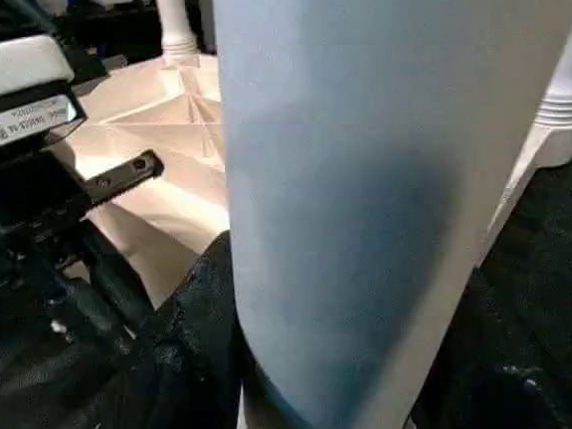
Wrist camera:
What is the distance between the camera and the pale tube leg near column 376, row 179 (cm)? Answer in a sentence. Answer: From where the picture was taken, the pale tube leg near column 376, row 179 is about 4.9 centimeters away.
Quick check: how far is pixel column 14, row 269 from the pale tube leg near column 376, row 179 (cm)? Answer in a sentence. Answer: Taking depth into account, pixel column 14, row 269 and the pale tube leg near column 376, row 179 are 18.8 centimeters apart.
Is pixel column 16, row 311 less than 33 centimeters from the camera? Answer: Yes.
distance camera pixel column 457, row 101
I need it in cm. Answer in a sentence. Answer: Looking through the camera, pixel column 457, row 101 is about 4.5 centimeters away.
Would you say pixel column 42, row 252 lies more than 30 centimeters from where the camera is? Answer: No.
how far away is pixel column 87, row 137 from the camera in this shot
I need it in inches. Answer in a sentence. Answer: The z-distance from the camera to pixel column 87, row 137 is 18.1 inches.
